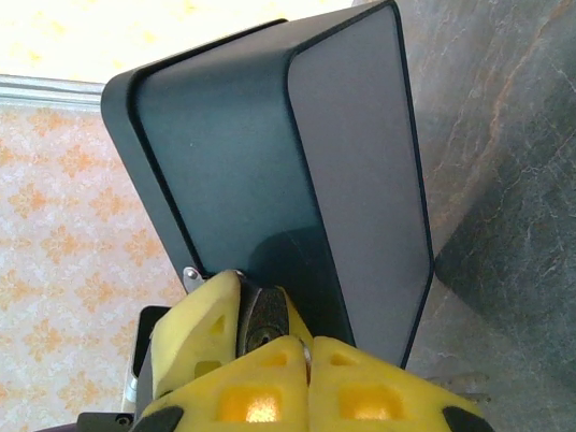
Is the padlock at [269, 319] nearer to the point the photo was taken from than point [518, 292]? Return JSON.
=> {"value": true}
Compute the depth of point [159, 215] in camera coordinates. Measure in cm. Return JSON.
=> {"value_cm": 15.8}
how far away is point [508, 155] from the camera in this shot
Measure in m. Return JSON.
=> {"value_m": 0.197}
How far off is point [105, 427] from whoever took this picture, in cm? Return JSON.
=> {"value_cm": 16.6}
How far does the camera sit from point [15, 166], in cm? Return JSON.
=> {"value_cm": 70.2}
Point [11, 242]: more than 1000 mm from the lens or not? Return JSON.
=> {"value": false}
